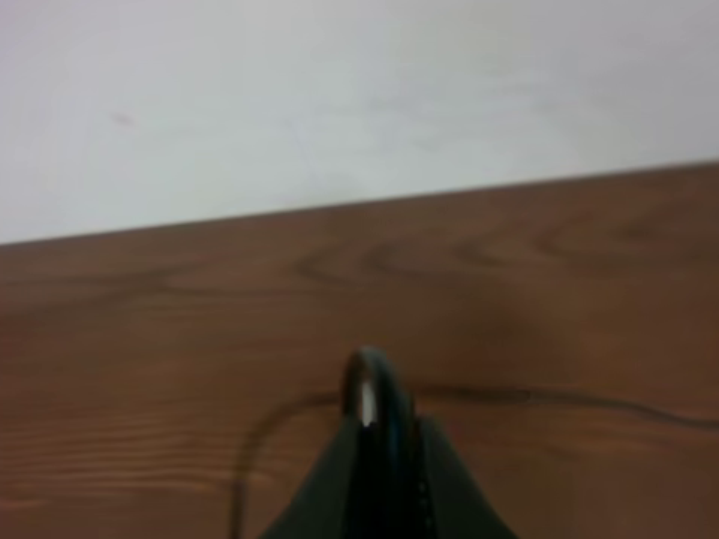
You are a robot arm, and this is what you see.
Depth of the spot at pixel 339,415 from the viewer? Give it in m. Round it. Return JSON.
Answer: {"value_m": 0.48}
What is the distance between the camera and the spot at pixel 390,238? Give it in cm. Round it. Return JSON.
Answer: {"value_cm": 61}
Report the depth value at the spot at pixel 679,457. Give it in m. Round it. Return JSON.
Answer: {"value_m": 0.40}
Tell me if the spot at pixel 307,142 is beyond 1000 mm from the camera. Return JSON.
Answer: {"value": false}
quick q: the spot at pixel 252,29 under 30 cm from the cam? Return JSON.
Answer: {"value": false}
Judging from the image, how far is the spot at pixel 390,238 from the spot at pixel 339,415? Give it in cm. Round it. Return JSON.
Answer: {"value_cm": 23}
